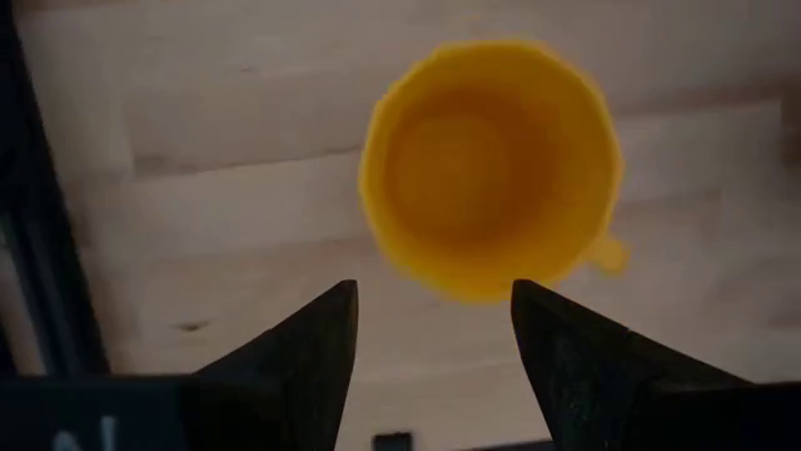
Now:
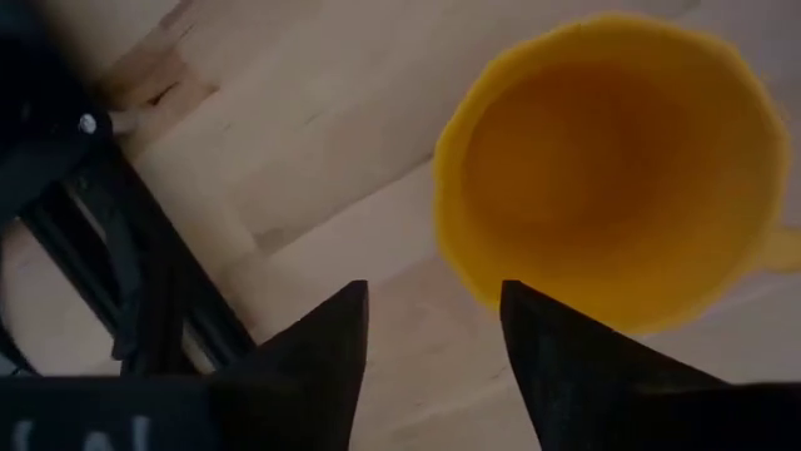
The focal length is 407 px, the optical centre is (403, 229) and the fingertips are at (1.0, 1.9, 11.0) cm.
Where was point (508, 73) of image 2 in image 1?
[431, 78]
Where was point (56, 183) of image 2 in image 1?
out of view
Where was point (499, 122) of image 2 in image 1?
[417, 128]
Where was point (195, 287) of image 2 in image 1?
[36, 181]
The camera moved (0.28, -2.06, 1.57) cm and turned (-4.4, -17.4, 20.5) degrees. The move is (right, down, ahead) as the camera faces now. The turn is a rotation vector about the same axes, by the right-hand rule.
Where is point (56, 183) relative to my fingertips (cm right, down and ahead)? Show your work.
Match in image 1: out of view, so can't triangulate
Depth by eye ≈ 22.0 cm
Right of the camera ≈ -19.0 cm
Down from the camera ≈ -2.5 cm
From the fingertips = (right, down, depth) - fingertips = (-19.0, -2.5, 22.0) - (1.0, 1.9, 11.0) = (-20.0, -4.4, 11.0) cm
Would closing now pinch that exact spot? no
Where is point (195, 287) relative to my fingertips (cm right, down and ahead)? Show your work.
Match in image 1: (36, 181)
Lens distortion: small
Without the rotation = (36, 181) rotated by (4.4, 17.4, -20.5) degrees = (215, 250)
Parallax in y = 250 - 287 = -37 px
Pixels from centre = 250 - 229 = 21 px
Depth = (focal length * move down - pixels from centre * move ahead) / parallax = (407 * (-2.06) - 21 * 1.57) / (-37) = (-838.42 - 32.97) / (-37) = -871.39 / (-37) = 23.6 cm
Right of the camera = (x - centre x) * depth / focal length = (195 - 403) * 23.6 / 407 = -12.1 cm
Down from the camera = (y - centre y) * depth / focal length = (287 - 229) * 23.6 / 407 = 3.4 cm
From the fingertips = (right, down, depth) - fingertips = (-12.1, 3.4, 23.6) - (1.0, 1.9, 11.0) = (-13.1, 1.5, 12.6) cm
Would closing now pinch that exact spot? no
